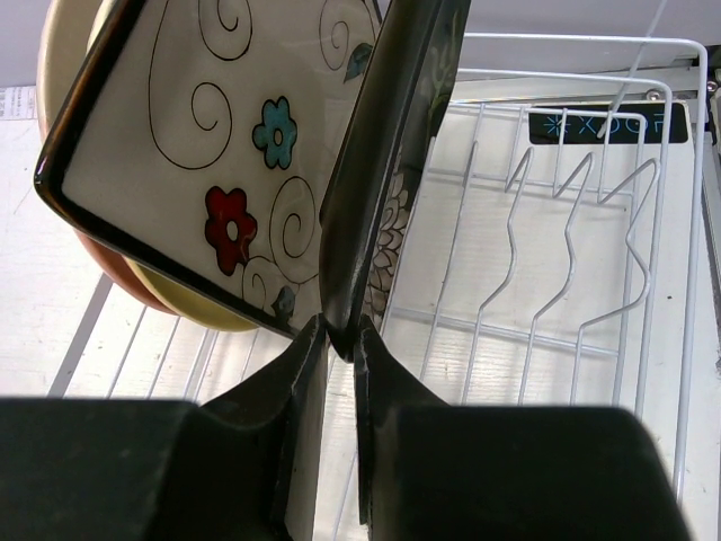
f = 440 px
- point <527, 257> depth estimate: 31.4cm
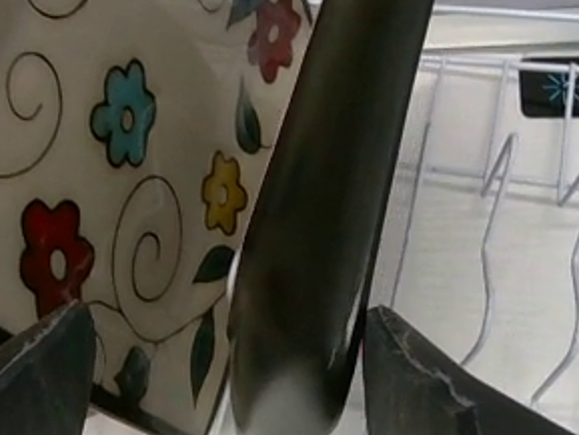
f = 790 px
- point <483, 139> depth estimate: 38.3cm
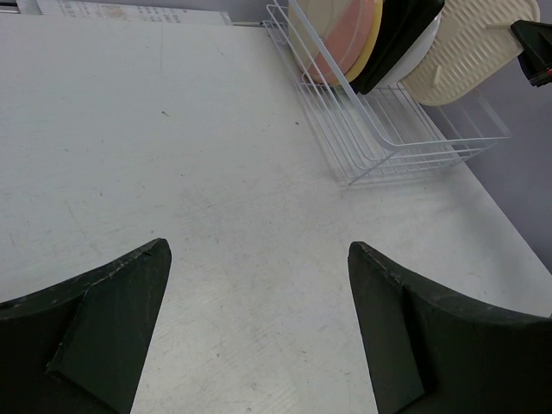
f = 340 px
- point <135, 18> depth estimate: 50.1cm
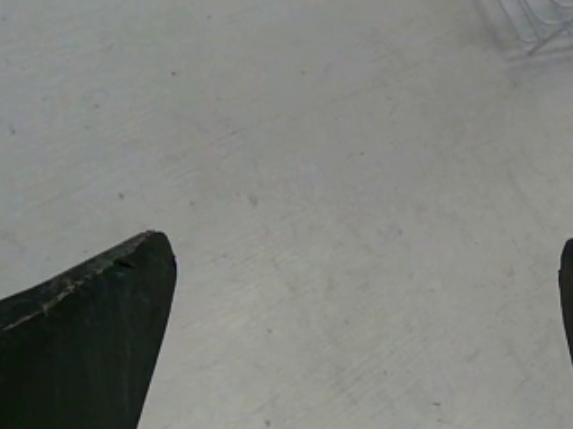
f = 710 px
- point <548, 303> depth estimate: 43.1cm
